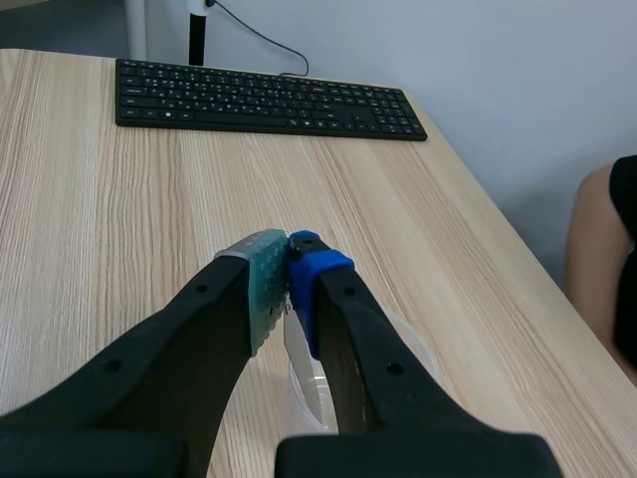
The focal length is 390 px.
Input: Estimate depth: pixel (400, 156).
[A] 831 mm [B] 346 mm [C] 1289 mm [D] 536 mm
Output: D
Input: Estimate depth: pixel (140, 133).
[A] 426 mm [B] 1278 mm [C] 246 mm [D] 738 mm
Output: A
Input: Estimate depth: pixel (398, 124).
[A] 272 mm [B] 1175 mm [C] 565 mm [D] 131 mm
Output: C
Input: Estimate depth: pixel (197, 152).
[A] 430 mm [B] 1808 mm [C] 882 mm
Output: A
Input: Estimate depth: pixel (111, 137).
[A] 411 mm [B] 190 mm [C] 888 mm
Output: A
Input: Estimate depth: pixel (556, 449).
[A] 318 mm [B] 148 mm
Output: A
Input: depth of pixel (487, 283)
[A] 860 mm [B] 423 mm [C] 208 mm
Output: B
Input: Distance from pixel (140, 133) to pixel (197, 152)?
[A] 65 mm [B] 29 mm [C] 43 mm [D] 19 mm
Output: A
